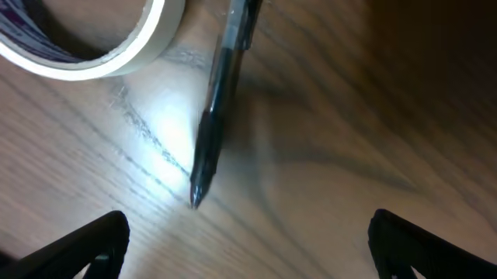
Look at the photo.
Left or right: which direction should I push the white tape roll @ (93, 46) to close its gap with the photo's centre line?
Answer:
Right
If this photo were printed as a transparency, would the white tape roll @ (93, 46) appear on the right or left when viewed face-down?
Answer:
Right
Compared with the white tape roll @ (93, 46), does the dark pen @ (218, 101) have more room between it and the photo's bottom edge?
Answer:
No
